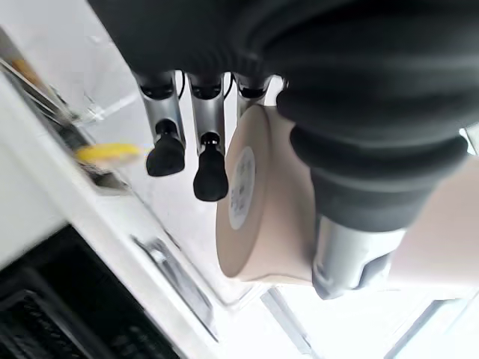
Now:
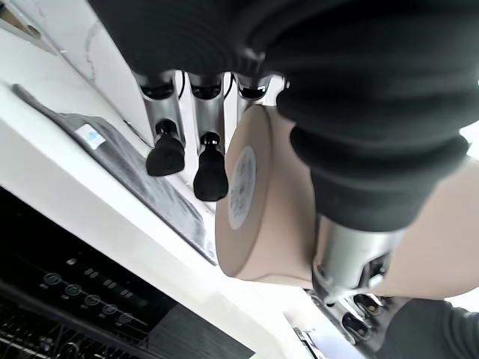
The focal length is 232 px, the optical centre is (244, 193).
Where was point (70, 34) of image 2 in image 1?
[141, 178]
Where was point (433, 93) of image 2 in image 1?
on the gripper
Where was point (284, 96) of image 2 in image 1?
on the gripper
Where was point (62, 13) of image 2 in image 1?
[139, 167]
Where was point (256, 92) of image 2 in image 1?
on the gripper
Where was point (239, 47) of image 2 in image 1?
on the gripper
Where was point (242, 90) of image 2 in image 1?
on the gripper
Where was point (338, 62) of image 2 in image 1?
on the gripper
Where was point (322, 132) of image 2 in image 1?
on the gripper
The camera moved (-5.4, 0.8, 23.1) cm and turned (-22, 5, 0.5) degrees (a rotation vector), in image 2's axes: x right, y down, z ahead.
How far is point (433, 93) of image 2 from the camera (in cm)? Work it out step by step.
Match in image 1: it moves with the camera, so can't triangulate
Depth ≈ 5.0 cm
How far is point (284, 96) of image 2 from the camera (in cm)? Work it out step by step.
Match in image 1: it moves with the camera, so can't triangulate
Depth ≈ 6.8 cm
